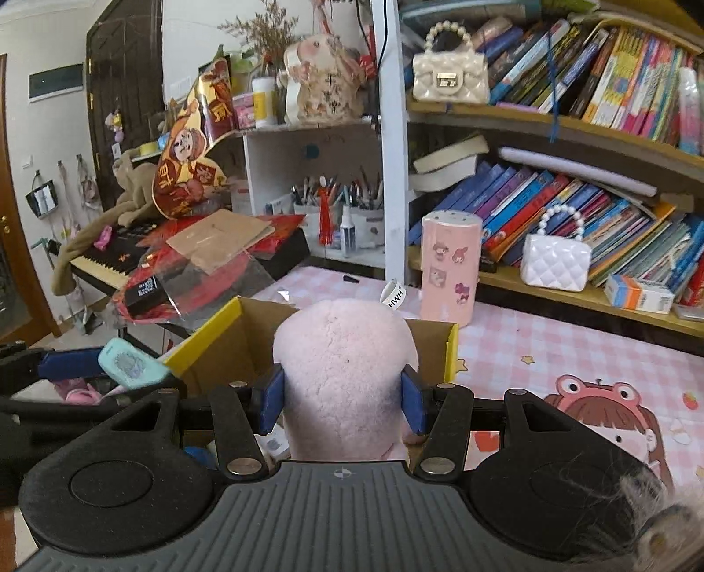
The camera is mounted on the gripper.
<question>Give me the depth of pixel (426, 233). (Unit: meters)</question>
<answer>0.433 m</answer>
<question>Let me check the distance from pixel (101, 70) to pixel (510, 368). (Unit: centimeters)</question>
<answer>254.9 cm</answer>
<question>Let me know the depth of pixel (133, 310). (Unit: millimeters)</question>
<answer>531 mm</answer>
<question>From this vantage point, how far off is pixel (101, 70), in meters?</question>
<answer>1.337 m</answer>
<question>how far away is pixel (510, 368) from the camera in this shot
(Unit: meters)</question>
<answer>0.383 m</answer>
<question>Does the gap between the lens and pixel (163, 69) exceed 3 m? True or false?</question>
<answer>false</answer>
